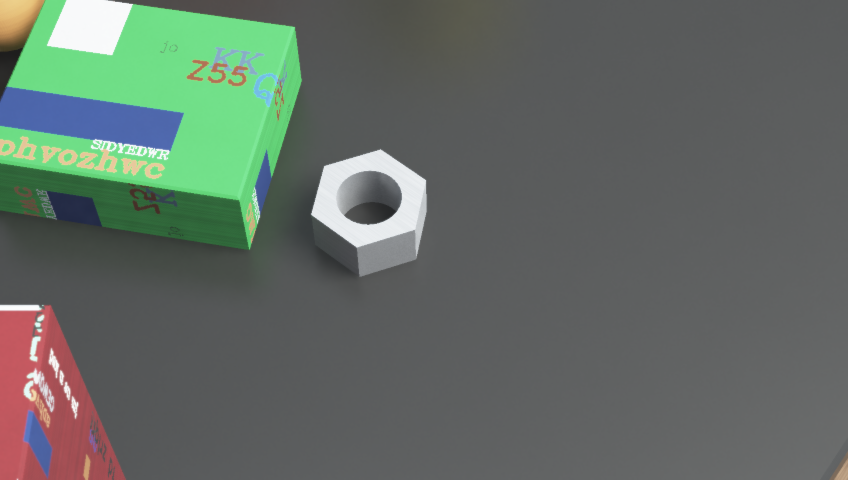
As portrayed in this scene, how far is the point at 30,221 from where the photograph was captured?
471 millimetres

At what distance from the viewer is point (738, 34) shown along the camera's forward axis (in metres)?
0.511

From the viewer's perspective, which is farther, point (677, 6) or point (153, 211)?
point (677, 6)

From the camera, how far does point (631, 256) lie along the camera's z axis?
0.461 m

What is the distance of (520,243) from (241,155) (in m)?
0.091

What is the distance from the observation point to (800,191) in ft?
1.555

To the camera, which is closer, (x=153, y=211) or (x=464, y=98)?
(x=153, y=211)

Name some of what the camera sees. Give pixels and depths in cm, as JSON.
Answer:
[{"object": "nut", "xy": [364, 187], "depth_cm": 46.7}]

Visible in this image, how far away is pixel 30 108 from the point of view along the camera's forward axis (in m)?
0.460

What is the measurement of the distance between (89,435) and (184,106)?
0.499ft

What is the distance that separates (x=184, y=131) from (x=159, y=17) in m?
0.048

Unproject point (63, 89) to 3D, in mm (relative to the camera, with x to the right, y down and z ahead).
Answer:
(-113, -47, 464)

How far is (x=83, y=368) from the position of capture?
17.39 inches

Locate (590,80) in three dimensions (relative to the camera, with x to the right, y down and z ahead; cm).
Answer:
(5.6, -5.4, 50.0)

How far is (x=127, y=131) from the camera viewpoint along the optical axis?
0.454 metres

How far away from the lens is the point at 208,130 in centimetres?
45.4

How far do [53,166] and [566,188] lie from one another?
160 mm

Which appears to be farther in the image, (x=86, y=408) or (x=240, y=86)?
(x=240, y=86)
